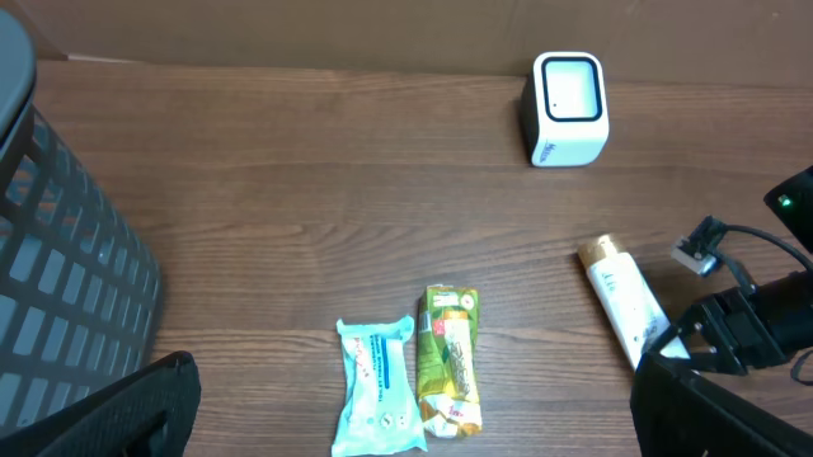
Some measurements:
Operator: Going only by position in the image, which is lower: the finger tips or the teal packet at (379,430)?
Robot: The teal packet at (379,430)
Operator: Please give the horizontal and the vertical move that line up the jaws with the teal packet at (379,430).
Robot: Left 2.6 centimeters; down 25.0 centimeters
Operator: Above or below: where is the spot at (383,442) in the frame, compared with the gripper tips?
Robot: Below
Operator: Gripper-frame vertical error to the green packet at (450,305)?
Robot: Down 16.9 centimeters
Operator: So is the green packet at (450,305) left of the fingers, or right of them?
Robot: Right
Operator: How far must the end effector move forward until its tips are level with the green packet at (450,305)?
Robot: 25.5 centimeters
